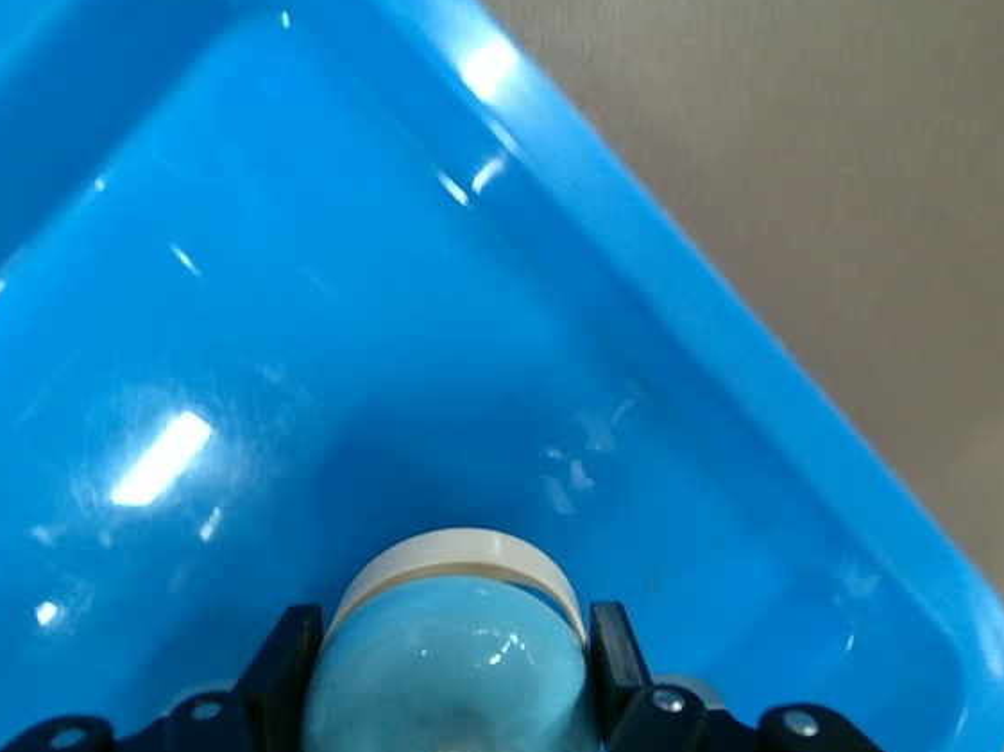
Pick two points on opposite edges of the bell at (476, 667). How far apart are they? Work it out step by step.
Physical size ~ 5.2 cm
Edge pixels: (315, 667), (587, 667)
Apparent size = 587 - 315 = 272 px
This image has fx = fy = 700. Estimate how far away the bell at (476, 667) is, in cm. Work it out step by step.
Depth = focal length * physical size / apparent size = 700 * 5.2 / 272 = 13.4 cm
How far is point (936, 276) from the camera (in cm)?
16.9
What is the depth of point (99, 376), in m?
0.16
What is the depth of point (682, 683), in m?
0.18
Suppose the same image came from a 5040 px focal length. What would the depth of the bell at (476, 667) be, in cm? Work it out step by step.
Depth = focal length * physical size / apparent size = 5040 * 5.2 / 272 = 96.4 cm
